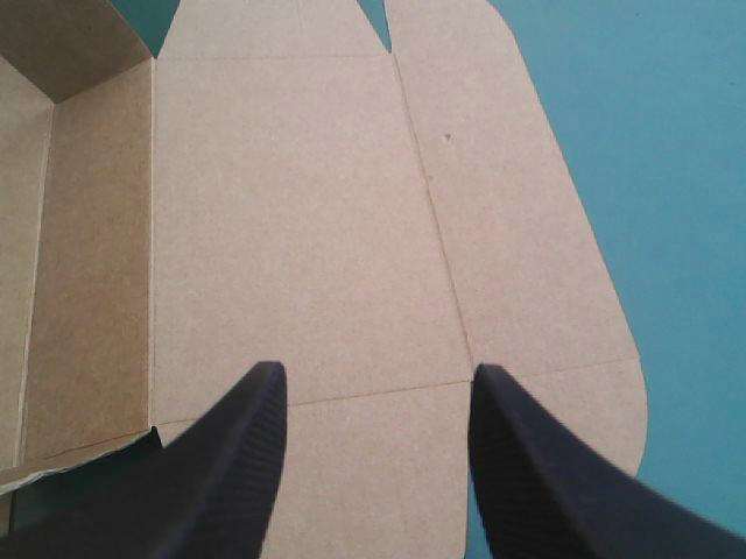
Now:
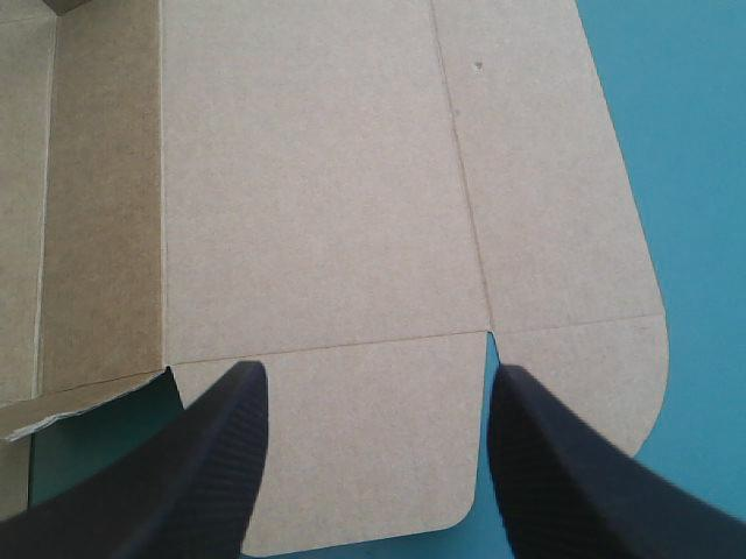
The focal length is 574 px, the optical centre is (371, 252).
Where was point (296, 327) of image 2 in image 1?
hidden
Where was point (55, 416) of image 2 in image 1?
[40, 472]
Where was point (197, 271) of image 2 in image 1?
[184, 332]
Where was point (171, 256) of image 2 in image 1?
[159, 318]
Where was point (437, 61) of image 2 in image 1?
[410, 133]
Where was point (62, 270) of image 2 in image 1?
[49, 337]
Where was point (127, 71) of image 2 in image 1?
[120, 149]
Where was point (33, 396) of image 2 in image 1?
[14, 465]
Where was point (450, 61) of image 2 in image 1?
[421, 133]
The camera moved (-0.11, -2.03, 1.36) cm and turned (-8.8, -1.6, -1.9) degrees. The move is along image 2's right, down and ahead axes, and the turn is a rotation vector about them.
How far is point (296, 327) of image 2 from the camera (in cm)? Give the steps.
Match in image 1: hidden, so can't triangulate
Depth ≈ 32.8 cm
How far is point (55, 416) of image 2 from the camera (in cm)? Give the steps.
Match in image 1: (40, 472)
Lens distortion: small
With the camera's turn undone = (40, 472) rotated by (8.8, 1.6, 1.9) degrees = (69, 363)
Parallax in y = 363 − 416 = -53 px
Pixels from centre = 363 − 252 = 111 px
Depth = (focal length × move down − pixels from centre × move ahead) / parallax = (574 × (-2.03) − 111 × 1.36) / (-53) = (-1165.22 − 150.96) / (-53) = -1316.18 / (-53) = 24.8 cm
